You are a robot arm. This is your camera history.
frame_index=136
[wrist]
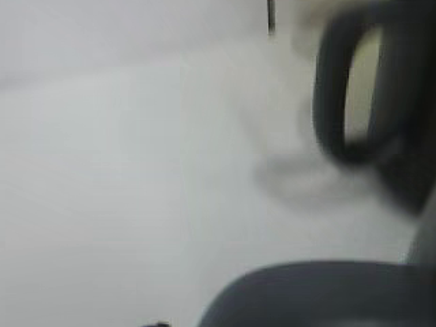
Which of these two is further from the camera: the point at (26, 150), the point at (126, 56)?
The point at (126, 56), it's more distant.
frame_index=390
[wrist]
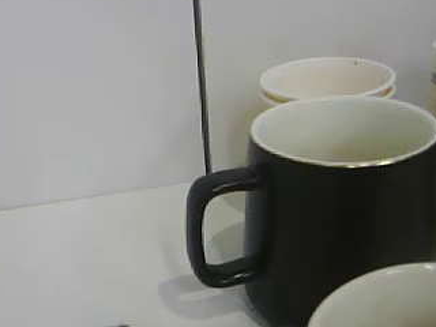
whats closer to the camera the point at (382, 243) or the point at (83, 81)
It's the point at (382, 243).
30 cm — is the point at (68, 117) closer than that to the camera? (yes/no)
no
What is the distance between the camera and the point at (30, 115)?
The point at (30, 115) sits about 41.2 cm away.
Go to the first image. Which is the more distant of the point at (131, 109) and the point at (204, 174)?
It's the point at (131, 109).
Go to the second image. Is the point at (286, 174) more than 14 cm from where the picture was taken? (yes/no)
yes
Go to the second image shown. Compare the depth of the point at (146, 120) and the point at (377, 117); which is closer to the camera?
Going with the point at (377, 117).
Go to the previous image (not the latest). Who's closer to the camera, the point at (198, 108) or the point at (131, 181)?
It's the point at (131, 181).
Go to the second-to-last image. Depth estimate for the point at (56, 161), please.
27.7 cm or so.
